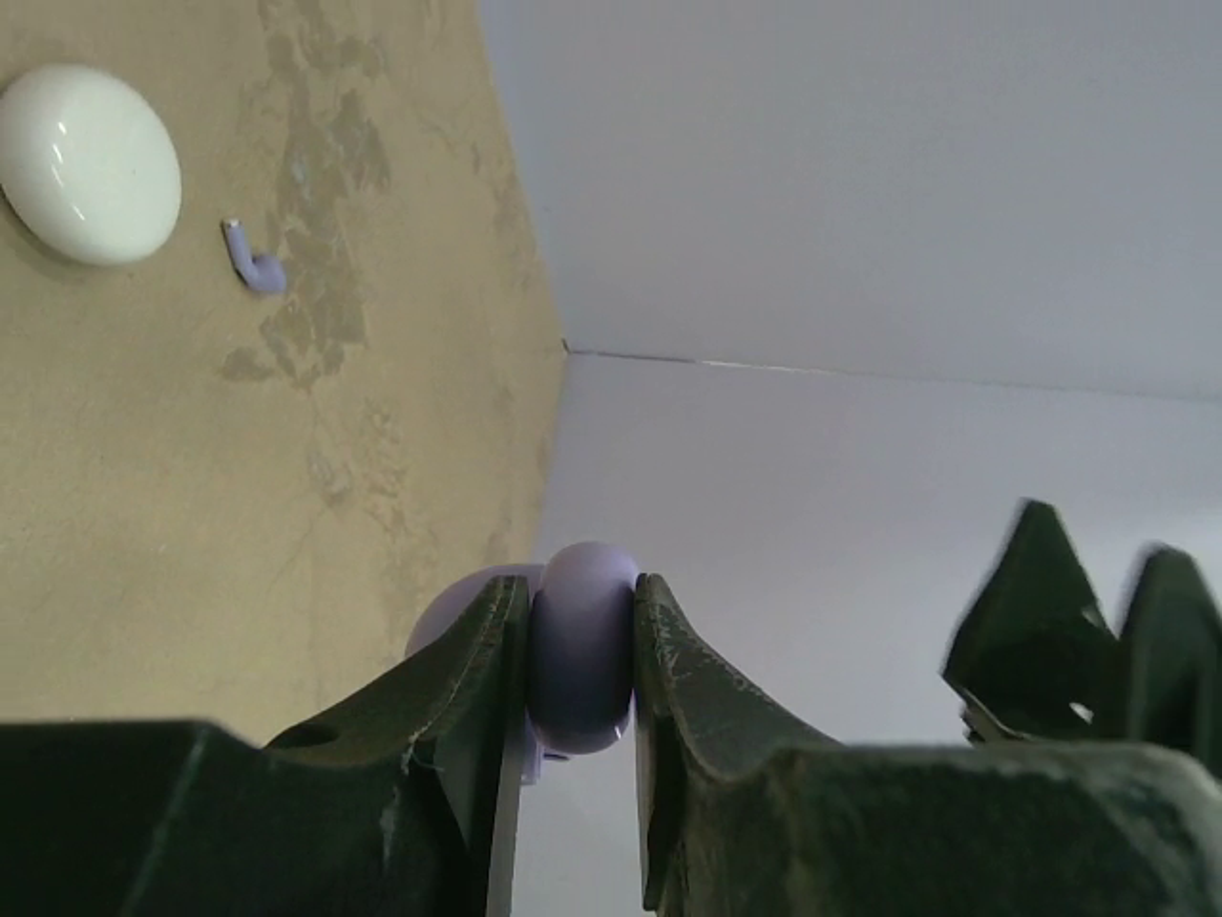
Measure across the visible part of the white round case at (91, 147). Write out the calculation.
Real size: about 4.9 cm
Edge pixels: (91, 67), (91, 264)
Size in pixels = 264 - 67 = 197 px
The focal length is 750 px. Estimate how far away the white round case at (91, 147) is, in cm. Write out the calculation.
Depth = focal length * real size / size in pixels = 750 * 4.9 / 197 = 18.7 cm
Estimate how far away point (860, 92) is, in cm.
56.3
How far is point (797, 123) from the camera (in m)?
0.596
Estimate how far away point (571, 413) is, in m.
0.942
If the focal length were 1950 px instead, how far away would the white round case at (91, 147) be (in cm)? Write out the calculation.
Depth = focal length * real size / size in pixels = 1950 * 4.9 / 197 = 48.5 cm
